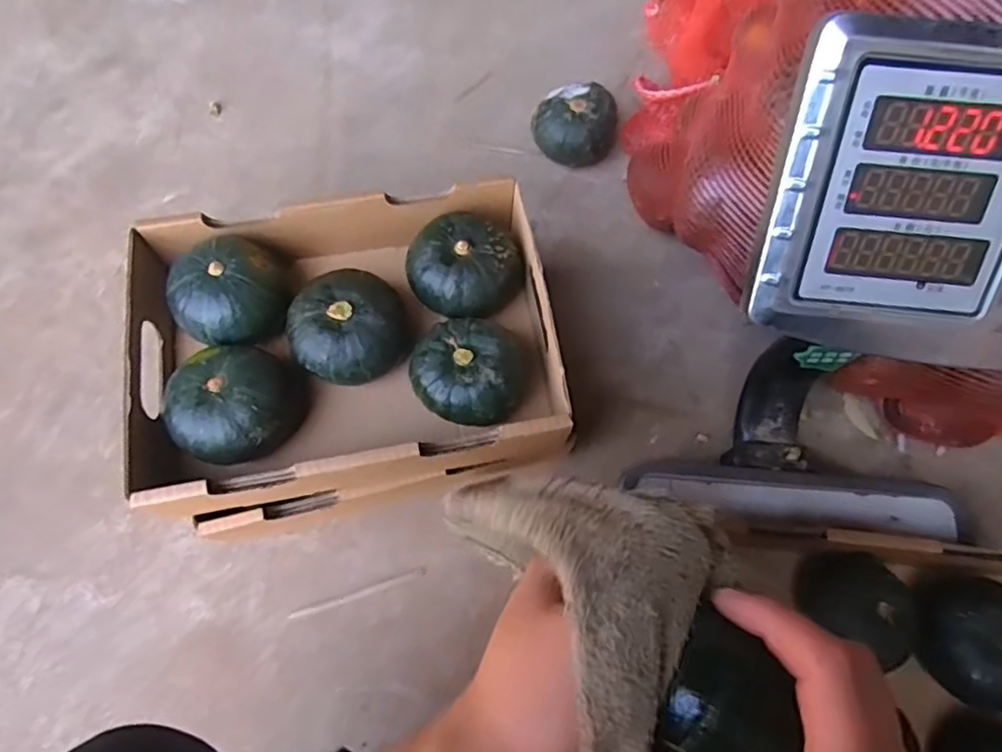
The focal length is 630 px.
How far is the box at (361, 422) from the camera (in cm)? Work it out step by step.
Opposite edges: (122, 358), (563, 358)
Physical size ≈ 34.8 cm
Apparent size = 563 - 122 = 441 px
Depth = focal length · physical size / apparent size = 630 · 34.8 / 441 = 49.7 cm
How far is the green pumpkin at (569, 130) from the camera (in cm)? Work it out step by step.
Opposite edges: (530, 124), (617, 124)
Physical size ≈ 9.9 cm
Apparent size = 617 - 530 = 87 px
Depth = focal length · physical size / apparent size = 630 · 9.9 / 87 = 71.7 cm
